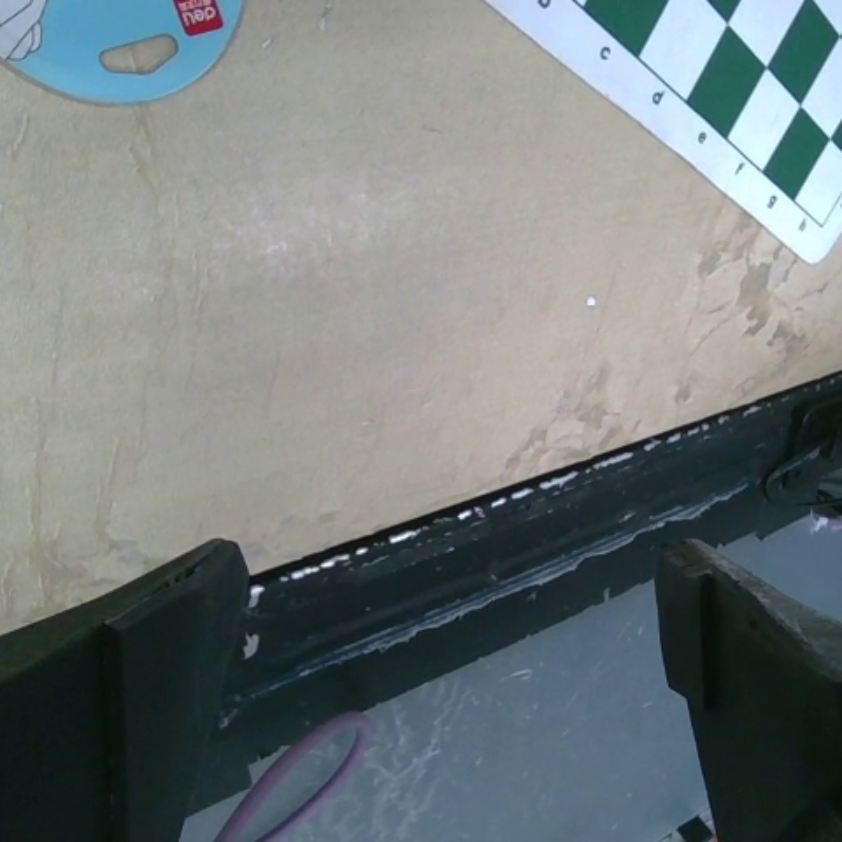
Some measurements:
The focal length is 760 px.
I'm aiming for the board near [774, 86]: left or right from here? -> Confirmed: right.
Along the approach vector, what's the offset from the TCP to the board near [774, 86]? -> The board near [774, 86]: 29.2 cm.
